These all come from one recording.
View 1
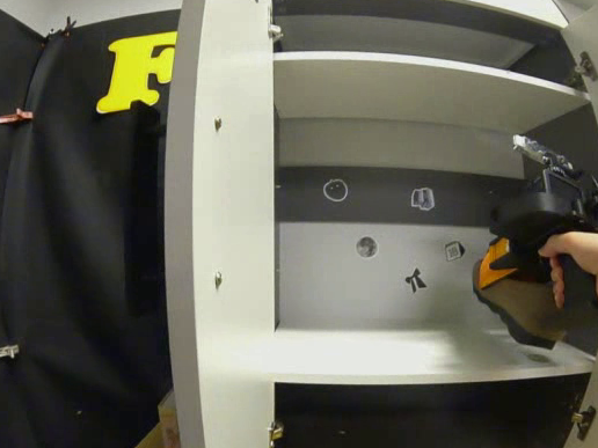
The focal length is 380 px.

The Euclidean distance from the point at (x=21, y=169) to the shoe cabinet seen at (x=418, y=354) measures 40.1 inches.
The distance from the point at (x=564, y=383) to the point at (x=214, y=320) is 21.4 inches.
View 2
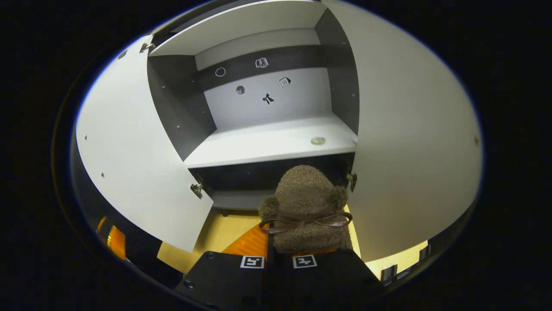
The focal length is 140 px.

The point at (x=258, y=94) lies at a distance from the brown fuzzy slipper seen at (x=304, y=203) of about 19.2 inches.
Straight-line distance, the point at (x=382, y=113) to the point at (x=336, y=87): 11.0 inches.
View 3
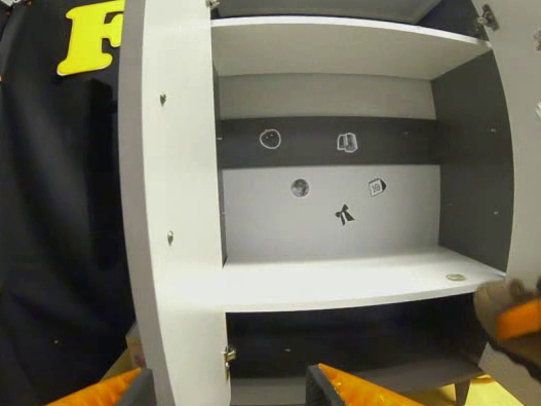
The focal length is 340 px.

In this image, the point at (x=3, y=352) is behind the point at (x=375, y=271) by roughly 3.9 inches.
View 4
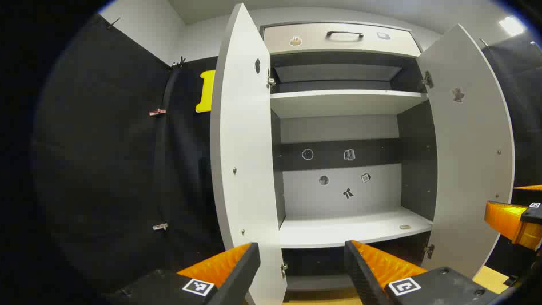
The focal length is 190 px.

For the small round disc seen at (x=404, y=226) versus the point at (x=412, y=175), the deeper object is the point at (x=412, y=175).
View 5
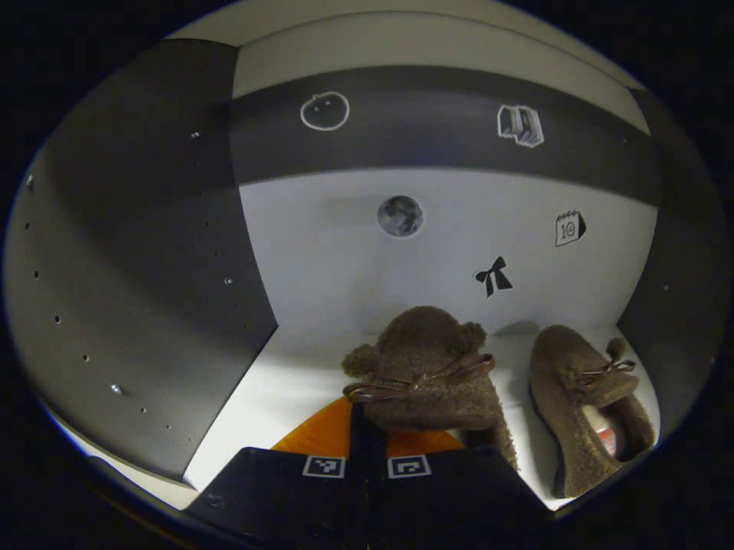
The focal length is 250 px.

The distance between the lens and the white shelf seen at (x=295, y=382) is 8.5 inches.
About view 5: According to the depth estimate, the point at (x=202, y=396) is 6.0 inches from the camera.
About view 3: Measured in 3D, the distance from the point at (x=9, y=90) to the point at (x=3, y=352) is 35.7 inches.
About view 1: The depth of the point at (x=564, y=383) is 16.1 inches.
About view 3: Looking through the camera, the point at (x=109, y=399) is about 3.9 inches away.
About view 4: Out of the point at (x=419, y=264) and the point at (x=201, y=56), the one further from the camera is the point at (x=201, y=56).
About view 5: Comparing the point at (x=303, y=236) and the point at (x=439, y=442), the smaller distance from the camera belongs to the point at (x=439, y=442).
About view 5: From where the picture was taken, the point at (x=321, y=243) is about 8.8 inches away.
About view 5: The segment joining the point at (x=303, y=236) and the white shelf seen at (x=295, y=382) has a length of 6.4 inches.
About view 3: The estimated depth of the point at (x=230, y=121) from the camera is 25.6 inches.
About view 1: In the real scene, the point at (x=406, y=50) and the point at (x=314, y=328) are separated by 25.4 inches, point to point.
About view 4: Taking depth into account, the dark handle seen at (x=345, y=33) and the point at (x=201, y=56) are 40.1 inches apart.
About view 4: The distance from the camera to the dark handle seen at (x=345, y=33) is 17.1 inches.
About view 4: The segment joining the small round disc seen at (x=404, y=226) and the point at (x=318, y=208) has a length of 13.5 inches.
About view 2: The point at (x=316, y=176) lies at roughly 6.4 inches from the camera.
